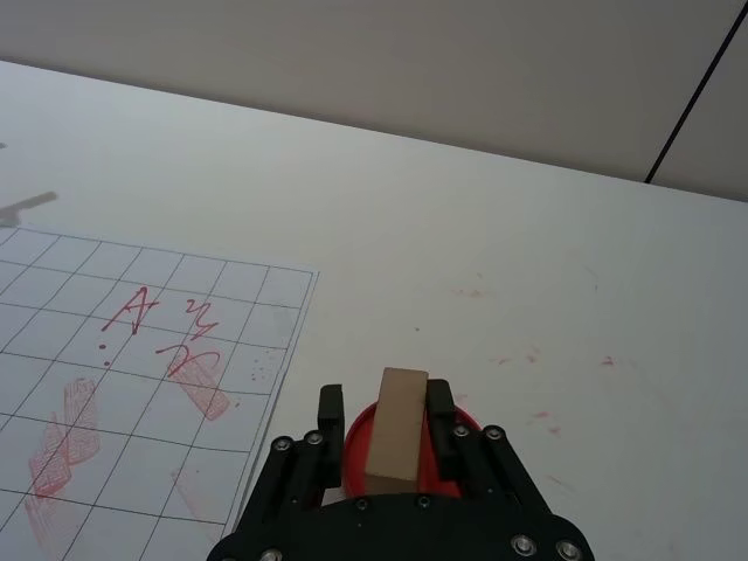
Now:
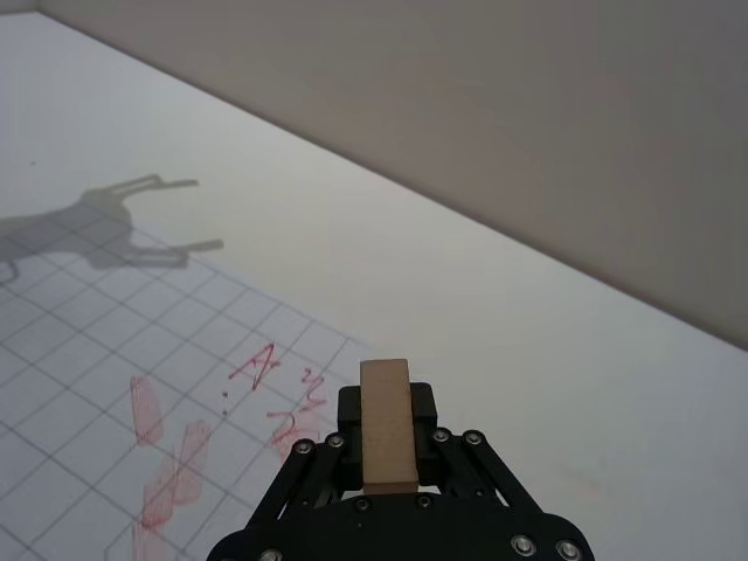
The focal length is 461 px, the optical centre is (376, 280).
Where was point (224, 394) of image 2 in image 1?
[102, 346]
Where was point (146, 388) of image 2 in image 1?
[3, 367]
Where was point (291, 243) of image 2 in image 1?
[140, 190]
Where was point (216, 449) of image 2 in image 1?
[107, 399]
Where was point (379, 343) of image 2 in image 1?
[259, 257]
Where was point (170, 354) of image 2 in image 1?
[24, 327]
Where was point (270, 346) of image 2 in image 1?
[142, 290]
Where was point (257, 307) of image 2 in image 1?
[117, 258]
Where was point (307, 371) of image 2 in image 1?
[191, 301]
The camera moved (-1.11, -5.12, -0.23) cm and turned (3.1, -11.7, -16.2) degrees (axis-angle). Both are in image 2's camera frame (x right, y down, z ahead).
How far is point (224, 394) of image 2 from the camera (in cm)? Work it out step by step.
Same point in image 1: (102, 346)
Lens distortion: small
With the camera's turn undone = (102, 346) rotated by (-3.1, 11.7, 16.2) degrees = (205, 304)
Parallax in y = 304 - 394 = -90 px
Pixels from centre = 304 - 280 = 24 px
Depth = (focal length * move down - pixels from centre * move ahead) / parallax = (461 * (-5.12) - 24 * (-0.23)) / (-90) = (-2360.32 - (-5.52)) / (-90) = -2354.8 / (-90) = 26.2 cm
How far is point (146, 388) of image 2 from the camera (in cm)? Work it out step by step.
Same point in image 1: (3, 367)
Lens distortion: small
With the camera's turn undone = (3, 367) rotated by (-3.1, 11.7, 16.2) degrees = (125, 297)
Parallax in y = 297 - 388 = -91 px
Pixels from centre = 297 - 280 = 17 px
Depth = (focal length * move down - pixels from centre * move ahead) / parallax = (461 * (-5.12) - 17 * (-0.23)) / (-91) = (-2360.32 - (-3.91)) / (-91) = -2356.41 / (-91) = 25.9 cm
